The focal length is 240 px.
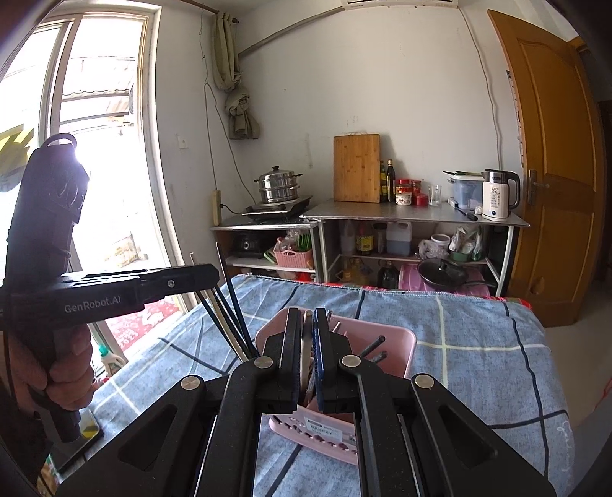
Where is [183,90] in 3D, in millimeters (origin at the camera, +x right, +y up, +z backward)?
(-757, 1037, -1047)

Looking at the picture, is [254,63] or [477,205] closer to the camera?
[477,205]

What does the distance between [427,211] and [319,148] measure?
83.9 centimetres

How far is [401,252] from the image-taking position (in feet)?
4.545

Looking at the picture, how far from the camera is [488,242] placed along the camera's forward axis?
1.153 metres

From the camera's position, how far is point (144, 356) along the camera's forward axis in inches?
14.59

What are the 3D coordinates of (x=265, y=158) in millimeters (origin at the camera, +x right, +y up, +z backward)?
(-297, 747, -1660)

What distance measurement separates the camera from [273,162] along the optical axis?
1.652 m

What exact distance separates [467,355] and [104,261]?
4.187 meters

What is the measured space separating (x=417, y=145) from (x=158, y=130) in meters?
1.545

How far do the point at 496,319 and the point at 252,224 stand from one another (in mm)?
1251

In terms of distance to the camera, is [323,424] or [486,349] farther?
[486,349]

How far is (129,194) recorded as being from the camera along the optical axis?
2600mm

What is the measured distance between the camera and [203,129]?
127.4cm

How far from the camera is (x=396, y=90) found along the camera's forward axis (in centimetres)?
112.9

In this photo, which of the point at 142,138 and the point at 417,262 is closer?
the point at 142,138

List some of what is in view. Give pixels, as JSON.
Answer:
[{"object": "pale chopstick", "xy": [305, 348]}, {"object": "window", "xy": [96, 153]}]

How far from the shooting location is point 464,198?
1049 millimetres
